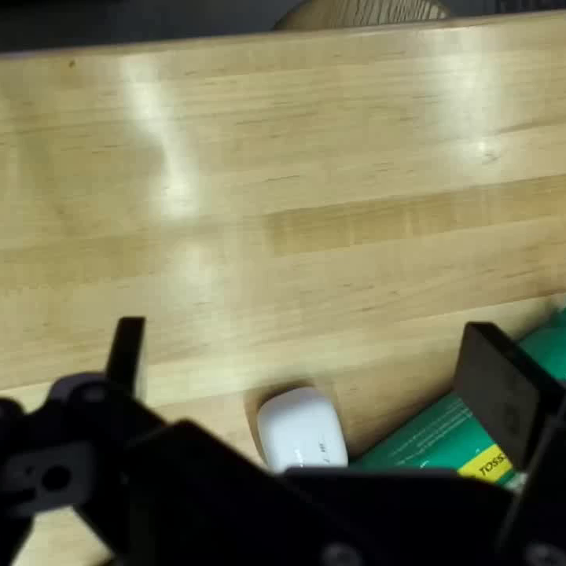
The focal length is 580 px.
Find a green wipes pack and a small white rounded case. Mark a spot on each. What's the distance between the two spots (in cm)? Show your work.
Green wipes pack: at (427, 436), depth ≈ 34.5 cm
Small white rounded case: at (301, 429), depth ≈ 33.2 cm
Offset across the image ≈ 7.8 cm
Depth offset = 34.5 - 33.2 = 1.3 cm
Straight-line distance = √(offset across the image² + depth offset²) = √(7.8² + 1.3²) = 7.9 cm
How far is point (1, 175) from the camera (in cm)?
30.3
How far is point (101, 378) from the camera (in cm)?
12.1
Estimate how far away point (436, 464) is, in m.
0.331
